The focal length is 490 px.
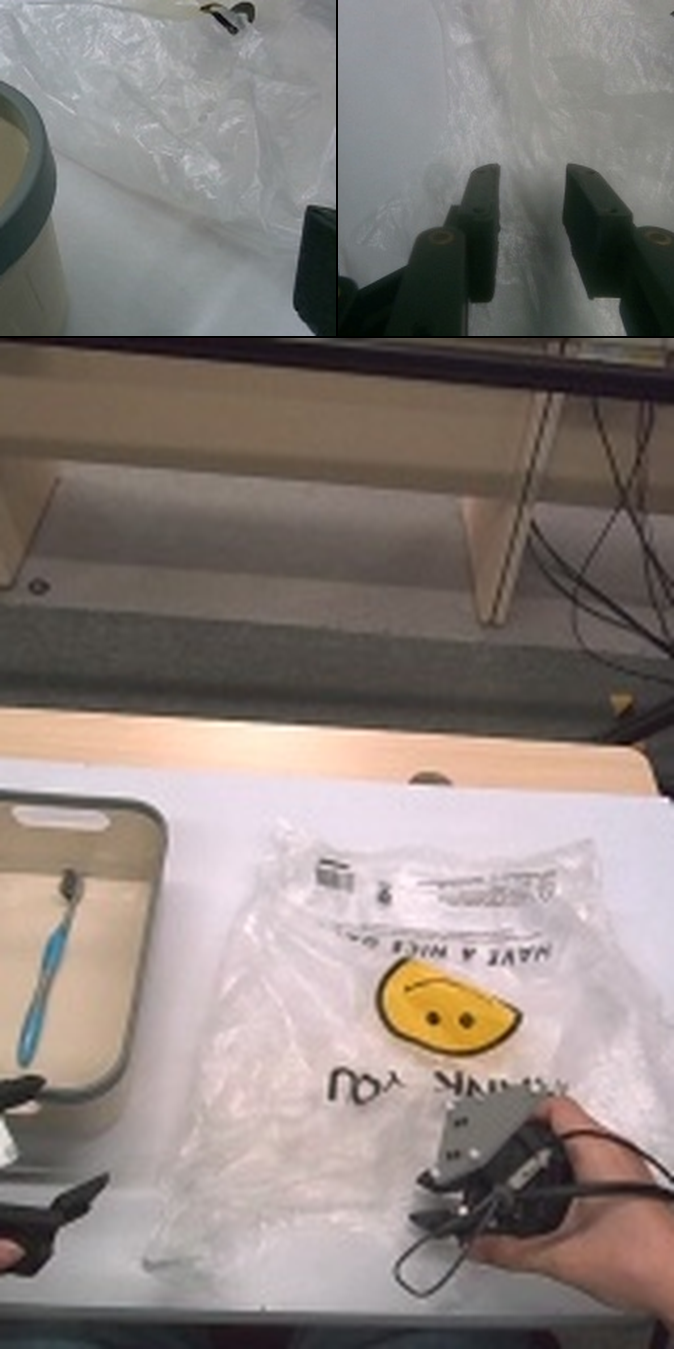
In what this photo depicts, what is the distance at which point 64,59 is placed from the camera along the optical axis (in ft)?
0.933

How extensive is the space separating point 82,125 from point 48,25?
0.085 m

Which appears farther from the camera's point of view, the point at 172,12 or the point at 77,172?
the point at 172,12

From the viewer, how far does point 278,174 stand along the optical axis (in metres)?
0.230

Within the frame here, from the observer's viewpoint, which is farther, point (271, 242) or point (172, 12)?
point (172, 12)

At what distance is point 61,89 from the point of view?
0.270 metres

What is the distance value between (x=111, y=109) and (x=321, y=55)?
11.8cm

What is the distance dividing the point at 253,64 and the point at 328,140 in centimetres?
6.5

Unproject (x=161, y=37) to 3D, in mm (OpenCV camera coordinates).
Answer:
(-5, -77, 297)

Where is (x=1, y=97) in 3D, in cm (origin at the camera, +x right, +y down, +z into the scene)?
(-4.9, -2.1, 14.0)

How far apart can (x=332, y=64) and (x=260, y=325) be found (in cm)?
15.6

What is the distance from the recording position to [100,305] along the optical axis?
188mm

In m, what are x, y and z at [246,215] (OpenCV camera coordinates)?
(0.033, 0.020, 0.216)

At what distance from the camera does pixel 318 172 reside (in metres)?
0.231

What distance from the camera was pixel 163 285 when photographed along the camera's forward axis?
0.195 metres

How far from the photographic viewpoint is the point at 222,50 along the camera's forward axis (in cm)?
29.2

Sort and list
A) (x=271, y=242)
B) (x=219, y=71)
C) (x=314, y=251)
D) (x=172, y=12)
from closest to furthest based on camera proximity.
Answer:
(x=314, y=251) < (x=271, y=242) < (x=219, y=71) < (x=172, y=12)

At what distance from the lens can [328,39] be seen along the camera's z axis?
0.964ft

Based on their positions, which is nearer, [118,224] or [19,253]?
[19,253]

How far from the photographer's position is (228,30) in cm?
30.4

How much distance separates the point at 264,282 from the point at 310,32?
0.164 meters

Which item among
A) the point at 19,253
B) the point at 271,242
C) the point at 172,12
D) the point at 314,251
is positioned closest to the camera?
the point at 314,251

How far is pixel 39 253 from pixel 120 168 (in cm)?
10.3
